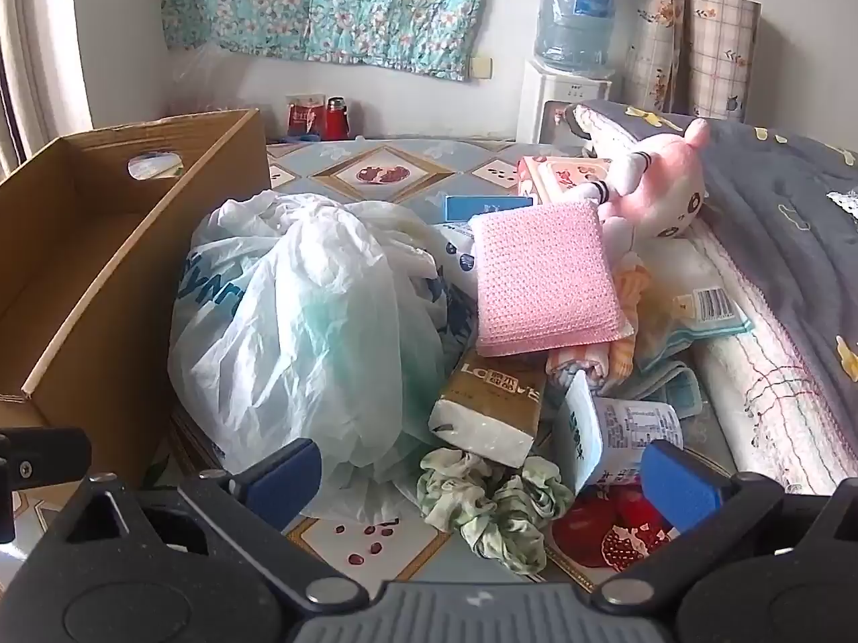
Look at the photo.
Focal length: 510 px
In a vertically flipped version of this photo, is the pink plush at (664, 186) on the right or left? right
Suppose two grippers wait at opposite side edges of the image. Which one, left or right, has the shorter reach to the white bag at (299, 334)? left
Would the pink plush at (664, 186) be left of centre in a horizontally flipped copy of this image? yes
